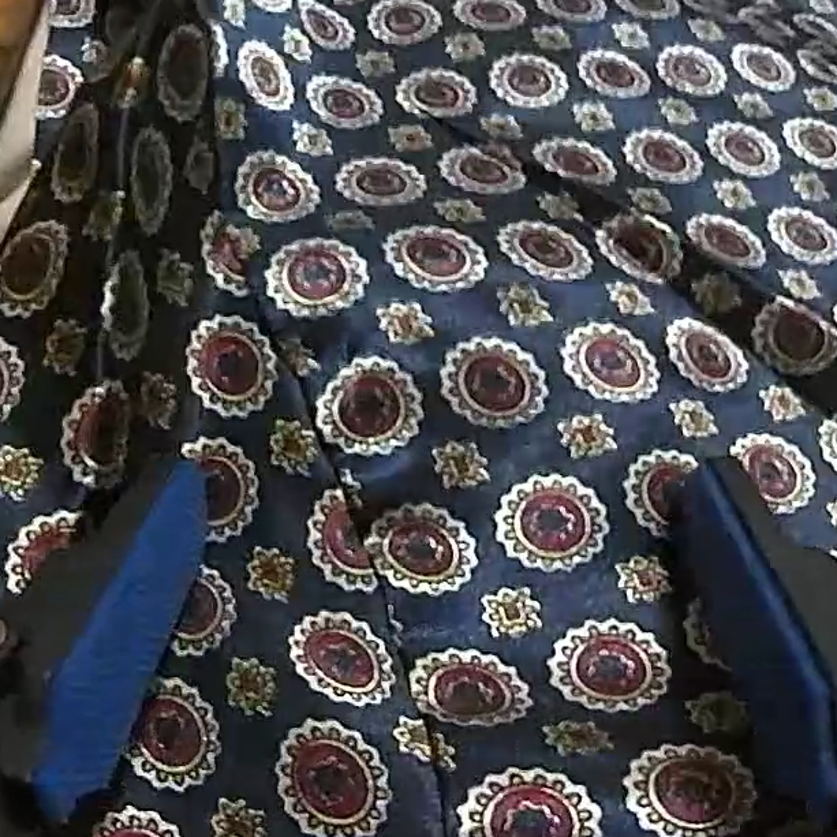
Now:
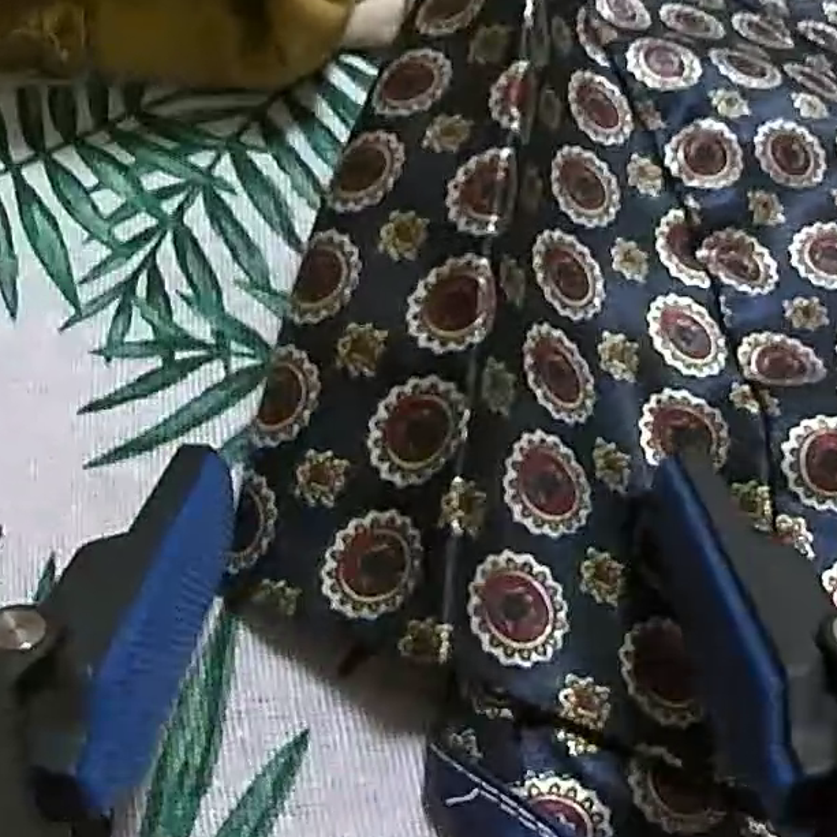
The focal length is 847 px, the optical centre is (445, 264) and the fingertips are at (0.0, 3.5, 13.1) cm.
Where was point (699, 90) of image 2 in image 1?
[365, 309]
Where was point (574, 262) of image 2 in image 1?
[199, 590]
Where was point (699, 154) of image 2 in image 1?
[361, 408]
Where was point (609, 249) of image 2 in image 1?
[244, 564]
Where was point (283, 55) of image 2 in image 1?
out of view
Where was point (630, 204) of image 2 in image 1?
[272, 494]
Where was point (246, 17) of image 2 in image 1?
out of view
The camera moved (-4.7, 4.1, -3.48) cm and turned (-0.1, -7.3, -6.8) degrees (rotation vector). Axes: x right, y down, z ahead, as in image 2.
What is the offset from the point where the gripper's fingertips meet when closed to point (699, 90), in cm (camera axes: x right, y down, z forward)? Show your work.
Same point in image 1: (365, 309)
Lens distortion: small
With the camera's turn undone = (365, 309) rotated by (0.1, 7.3, 6.8) degrees = (468, 304)
Parallax in x = 468 - 699 = -231 px
Pixels from centre = 468 - 445 = 23 px
Depth = (focal length * move right - pixels from centre * move ahead) / parallax = (847 * (-4.7) - 23 * (-3.48)) / (-231) = (-3980.9 - (-80.04)) / (-231) = -3900.86 / (-231) = 16.9 cm
Right of the camera ~ 5.3 cm
Down from the camera ~ -3.6 cm
Offset = (right, down, depth) - fingertips = (5.3, -3.6, 16.9) - (0.0, 3.5, 13.1) = (5.3, -7.1, 3.8) cm
Between the fingers? no
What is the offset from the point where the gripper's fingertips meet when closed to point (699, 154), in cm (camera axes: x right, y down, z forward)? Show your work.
Same point in image 1: (361, 408)
Lens distortion: small
With the camera's turn undone = (361, 408) rotated by (0.1, 7.3, 6.8) degrees = (453, 401)
Parallax in y = 401 - 154 = 247 px
Pixels from centre = 401 - 264 = 137 px
Depth = (focal length * move down - pixels from centre * move ahead) / parallax = (847 * 4.1 - 137 * (-3.48)) / 247 = (3472.7 - (-476.76)) / 247 = 3949.46 / 247 = 16.0 cm
Right of the camera ~ 5.0 cm
Down from the camera ~ -2.1 cm
Offset = (right, down, depth) - fingertips = (5.0, -2.1, 16.0) - (0.0, 3.5, 13.1) = (5.0, -5.6, 2.9) cm
Between the fingers? no
